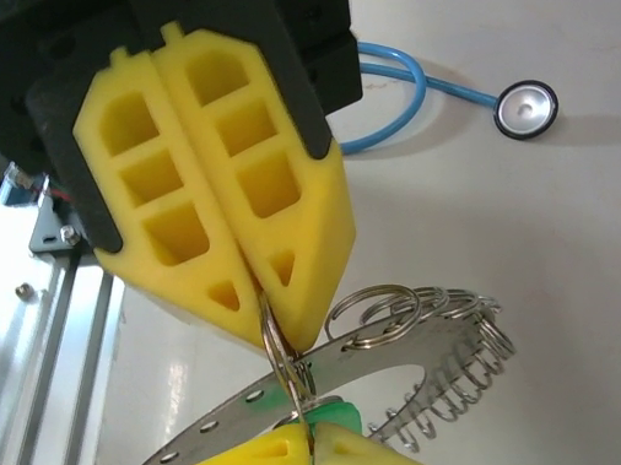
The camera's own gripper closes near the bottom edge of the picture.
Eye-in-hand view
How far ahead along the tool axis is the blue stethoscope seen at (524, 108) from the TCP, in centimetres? 32.2 centimetres
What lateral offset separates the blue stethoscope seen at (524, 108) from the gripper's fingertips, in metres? 0.165 metres to the right
